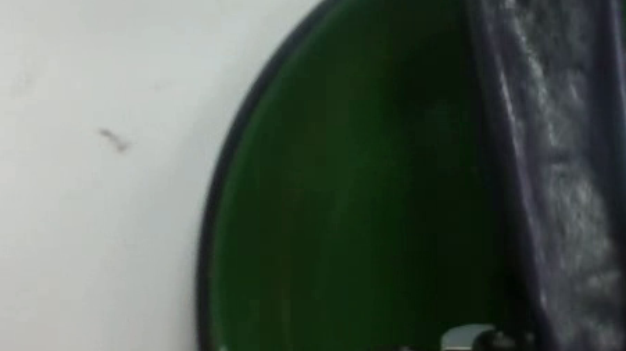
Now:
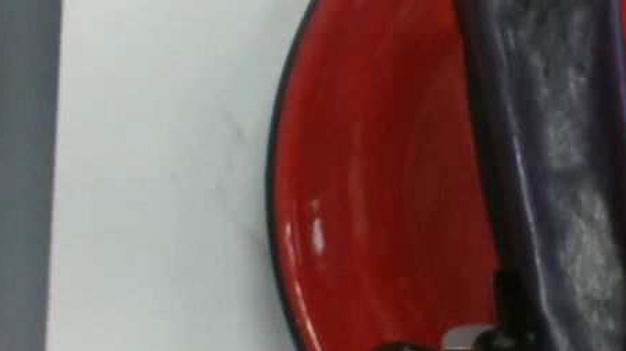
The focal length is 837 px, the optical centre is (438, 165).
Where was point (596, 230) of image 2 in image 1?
moved
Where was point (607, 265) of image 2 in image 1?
moved
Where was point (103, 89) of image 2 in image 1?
out of view
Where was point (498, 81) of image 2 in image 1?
moved
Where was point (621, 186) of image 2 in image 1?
moved
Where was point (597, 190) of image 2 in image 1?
moved
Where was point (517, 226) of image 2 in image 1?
moved
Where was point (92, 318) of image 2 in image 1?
out of view
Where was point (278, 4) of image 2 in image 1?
out of view
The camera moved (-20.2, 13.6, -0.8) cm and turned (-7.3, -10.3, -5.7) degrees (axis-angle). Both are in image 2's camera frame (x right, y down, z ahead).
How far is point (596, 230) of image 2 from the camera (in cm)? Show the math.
In image 1: it moved, so can't triangulate
Depth ~ 16.0 cm
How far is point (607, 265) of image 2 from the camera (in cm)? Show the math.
In image 1: it moved, so can't triangulate
Depth ~ 15.9 cm
